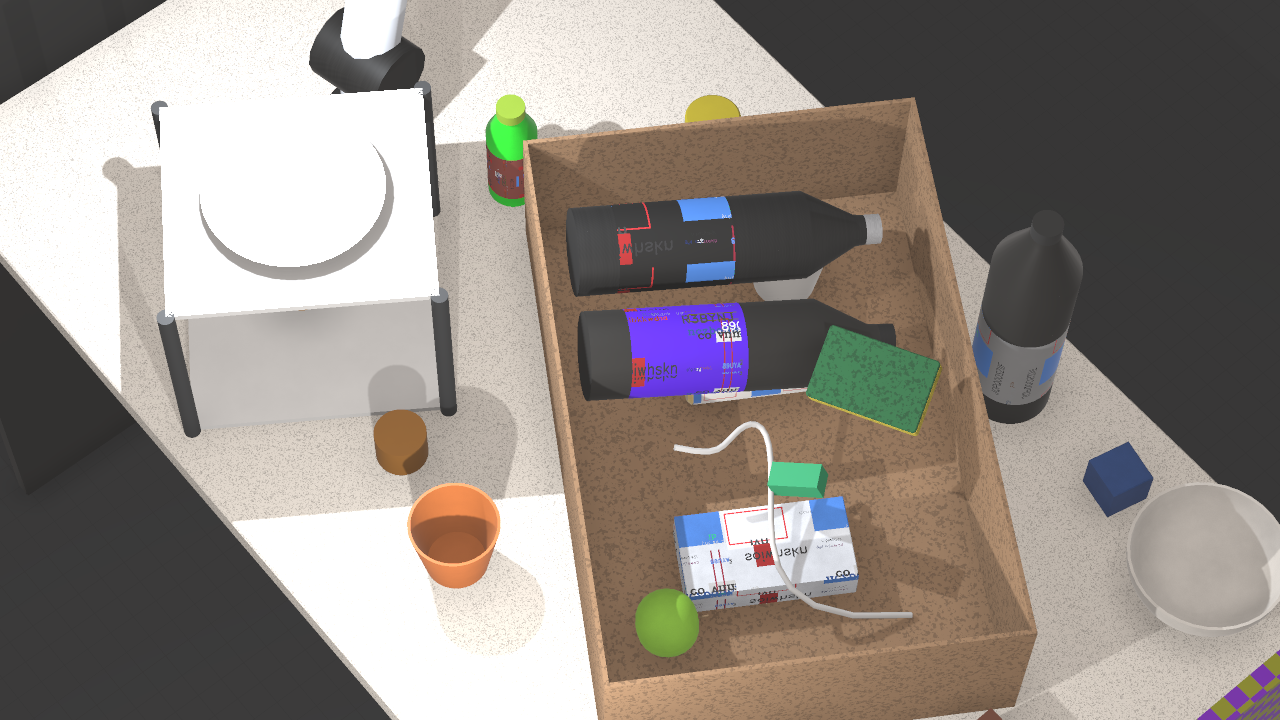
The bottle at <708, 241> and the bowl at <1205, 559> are 0.59 m apart.
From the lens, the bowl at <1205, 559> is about 2.96 m away.
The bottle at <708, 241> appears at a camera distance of 2.93 m.
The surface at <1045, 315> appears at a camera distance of 2.85 m.
